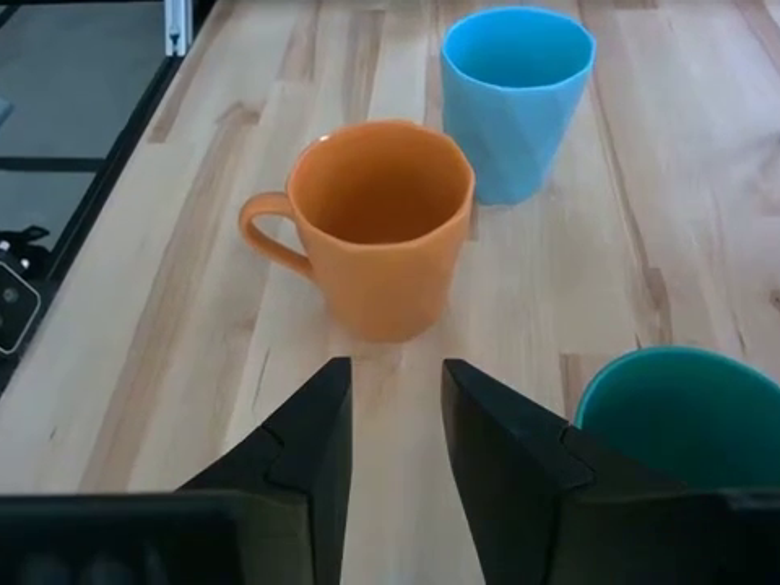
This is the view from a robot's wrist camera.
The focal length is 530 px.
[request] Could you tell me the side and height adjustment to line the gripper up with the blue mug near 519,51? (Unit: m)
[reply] right by 0.090 and up by 0.082
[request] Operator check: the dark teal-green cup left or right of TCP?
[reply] right
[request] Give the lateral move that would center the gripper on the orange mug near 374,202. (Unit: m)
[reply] left by 0.003
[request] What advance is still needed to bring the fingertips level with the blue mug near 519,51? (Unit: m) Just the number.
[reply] 0.271
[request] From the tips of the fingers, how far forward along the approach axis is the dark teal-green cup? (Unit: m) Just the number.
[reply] 0.071
